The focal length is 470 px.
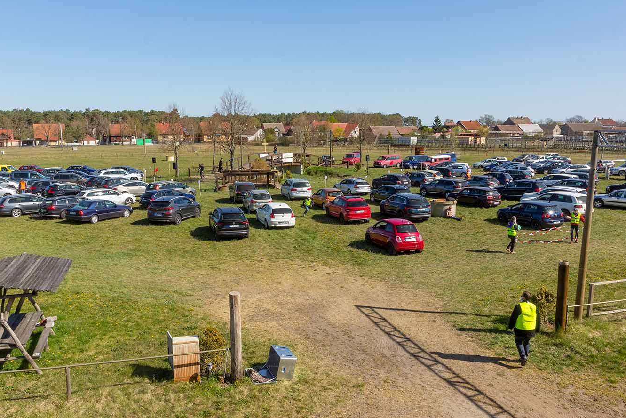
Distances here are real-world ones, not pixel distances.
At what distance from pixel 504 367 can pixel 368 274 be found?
28.0 feet

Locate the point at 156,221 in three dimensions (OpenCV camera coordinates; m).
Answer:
(-9.24, 0.74, 27.50)

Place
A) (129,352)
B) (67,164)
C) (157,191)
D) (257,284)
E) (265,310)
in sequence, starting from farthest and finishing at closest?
1. (67,164)
2. (157,191)
3. (257,284)
4. (265,310)
5. (129,352)

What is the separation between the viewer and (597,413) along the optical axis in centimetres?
921

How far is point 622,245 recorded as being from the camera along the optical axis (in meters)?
22.3

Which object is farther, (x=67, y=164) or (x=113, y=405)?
(x=67, y=164)

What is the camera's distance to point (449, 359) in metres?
11.5

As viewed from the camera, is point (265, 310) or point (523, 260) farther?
point (523, 260)

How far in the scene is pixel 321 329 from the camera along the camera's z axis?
13491 mm

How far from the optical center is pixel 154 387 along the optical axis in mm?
9927

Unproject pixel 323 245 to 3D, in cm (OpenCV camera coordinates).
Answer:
(55, 189, 2386)

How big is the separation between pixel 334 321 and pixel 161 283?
23.9ft

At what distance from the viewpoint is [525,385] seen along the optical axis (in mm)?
10280

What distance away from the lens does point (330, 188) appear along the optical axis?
112 feet

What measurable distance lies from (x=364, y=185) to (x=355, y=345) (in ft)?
82.6

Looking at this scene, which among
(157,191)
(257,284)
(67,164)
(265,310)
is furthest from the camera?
(67,164)

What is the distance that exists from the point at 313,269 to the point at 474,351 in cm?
914

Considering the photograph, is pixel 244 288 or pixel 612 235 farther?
pixel 612 235

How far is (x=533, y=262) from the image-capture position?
786 inches

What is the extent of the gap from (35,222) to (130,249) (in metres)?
9.54

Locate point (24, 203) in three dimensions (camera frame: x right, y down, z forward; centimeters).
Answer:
(-1850, -37, 2972)

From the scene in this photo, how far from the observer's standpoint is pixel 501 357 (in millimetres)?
11657

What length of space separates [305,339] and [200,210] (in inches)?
749
